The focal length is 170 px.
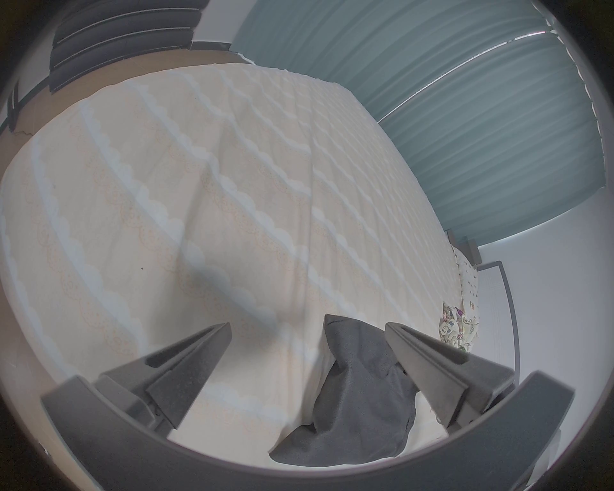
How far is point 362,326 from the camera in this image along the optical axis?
19.3 cm

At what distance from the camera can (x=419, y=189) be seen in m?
0.916

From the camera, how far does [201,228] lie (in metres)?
0.131

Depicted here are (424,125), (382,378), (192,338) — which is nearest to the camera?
(192,338)

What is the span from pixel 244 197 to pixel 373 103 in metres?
1.485

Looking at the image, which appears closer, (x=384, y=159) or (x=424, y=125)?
(x=384, y=159)

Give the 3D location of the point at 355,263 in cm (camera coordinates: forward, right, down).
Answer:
(24.7, 7.6, 2.7)

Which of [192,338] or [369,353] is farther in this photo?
[369,353]

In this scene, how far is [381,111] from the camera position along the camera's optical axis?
3.356ft

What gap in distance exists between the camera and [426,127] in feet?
3.104

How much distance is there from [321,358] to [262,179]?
21.8cm

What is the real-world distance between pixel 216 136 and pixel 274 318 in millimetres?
216

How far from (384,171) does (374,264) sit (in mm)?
391

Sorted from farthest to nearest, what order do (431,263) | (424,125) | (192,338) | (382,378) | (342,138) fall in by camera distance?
(424,125) > (431,263) > (342,138) > (382,378) > (192,338)

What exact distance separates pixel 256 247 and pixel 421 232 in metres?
0.639

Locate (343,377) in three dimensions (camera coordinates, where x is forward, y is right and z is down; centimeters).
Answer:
(14.6, 4.0, 14.2)

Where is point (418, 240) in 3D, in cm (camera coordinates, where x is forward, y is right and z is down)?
(51.0, 39.3, -1.8)

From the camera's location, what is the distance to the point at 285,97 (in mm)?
293

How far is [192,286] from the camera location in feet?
0.375

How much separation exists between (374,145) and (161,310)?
735mm

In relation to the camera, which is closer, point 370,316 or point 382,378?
point 382,378

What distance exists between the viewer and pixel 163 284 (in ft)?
0.330

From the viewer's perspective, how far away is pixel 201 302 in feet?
0.376
